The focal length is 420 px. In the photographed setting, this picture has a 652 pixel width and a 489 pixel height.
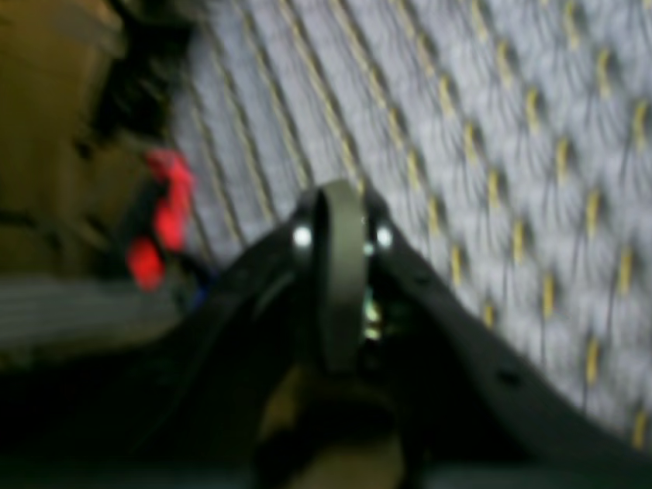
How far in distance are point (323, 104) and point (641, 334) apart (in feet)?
0.593

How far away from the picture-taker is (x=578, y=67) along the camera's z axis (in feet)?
0.566

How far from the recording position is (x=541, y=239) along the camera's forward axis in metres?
0.173

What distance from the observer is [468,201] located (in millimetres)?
189

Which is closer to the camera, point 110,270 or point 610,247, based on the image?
point 610,247

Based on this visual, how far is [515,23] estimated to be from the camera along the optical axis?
0.187 meters

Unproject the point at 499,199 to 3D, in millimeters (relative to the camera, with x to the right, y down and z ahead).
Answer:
(76, -20, 183)

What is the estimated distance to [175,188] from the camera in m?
0.291

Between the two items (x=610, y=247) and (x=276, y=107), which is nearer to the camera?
(x=610, y=247)

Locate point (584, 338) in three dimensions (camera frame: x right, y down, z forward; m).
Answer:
(0.100, 0.036, 0.161)

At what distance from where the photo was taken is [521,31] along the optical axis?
0.185 metres

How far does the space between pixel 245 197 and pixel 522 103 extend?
15.7 cm

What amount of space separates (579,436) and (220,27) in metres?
0.307

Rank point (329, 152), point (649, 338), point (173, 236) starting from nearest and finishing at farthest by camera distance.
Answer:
point (649, 338)
point (329, 152)
point (173, 236)

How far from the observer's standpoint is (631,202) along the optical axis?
0.158m

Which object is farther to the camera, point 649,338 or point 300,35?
point 300,35

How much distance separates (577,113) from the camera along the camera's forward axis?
0.562 feet

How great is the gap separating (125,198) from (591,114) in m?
0.301

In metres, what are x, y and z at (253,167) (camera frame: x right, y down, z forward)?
(-0.044, -0.047, 0.256)

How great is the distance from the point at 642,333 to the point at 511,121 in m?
0.099

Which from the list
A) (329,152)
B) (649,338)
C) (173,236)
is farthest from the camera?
(173,236)

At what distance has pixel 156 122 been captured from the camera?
0.311m

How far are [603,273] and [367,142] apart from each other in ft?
0.395
